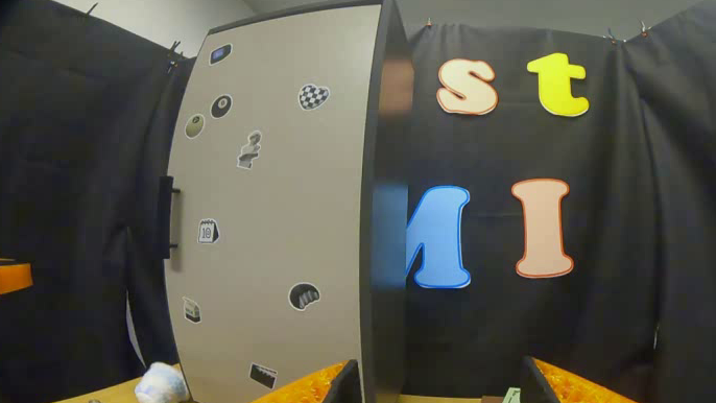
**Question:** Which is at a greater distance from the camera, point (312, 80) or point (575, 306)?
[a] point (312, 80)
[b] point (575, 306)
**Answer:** [b]

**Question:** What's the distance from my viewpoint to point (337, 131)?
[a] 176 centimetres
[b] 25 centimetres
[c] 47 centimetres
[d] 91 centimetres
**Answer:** [c]

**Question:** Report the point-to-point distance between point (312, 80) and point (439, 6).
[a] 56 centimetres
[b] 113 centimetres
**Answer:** [b]

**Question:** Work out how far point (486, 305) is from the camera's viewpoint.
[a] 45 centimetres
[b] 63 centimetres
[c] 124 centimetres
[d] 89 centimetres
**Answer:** [d]

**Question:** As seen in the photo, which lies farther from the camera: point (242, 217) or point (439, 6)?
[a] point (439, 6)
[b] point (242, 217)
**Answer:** [a]

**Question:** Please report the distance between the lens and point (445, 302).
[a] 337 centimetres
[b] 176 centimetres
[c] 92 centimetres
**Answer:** [c]

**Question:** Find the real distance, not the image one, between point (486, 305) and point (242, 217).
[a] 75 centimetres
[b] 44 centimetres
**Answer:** [a]

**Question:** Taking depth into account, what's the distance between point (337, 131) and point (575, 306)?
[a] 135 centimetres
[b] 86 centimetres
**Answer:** [b]

